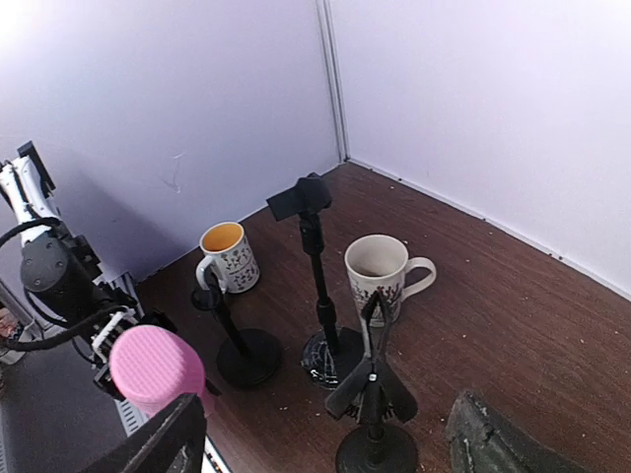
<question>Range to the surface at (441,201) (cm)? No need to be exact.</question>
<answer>About 79 cm</answer>
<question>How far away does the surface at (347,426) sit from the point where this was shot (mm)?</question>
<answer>About 425 mm</answer>
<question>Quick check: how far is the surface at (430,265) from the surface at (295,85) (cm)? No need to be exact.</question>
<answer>About 62 cm</answer>
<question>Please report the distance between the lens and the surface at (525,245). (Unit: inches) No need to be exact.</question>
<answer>About 25 in</answer>
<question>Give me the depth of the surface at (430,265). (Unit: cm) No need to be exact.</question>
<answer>About 48 cm</answer>
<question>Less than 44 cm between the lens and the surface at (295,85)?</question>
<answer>Nope</answer>
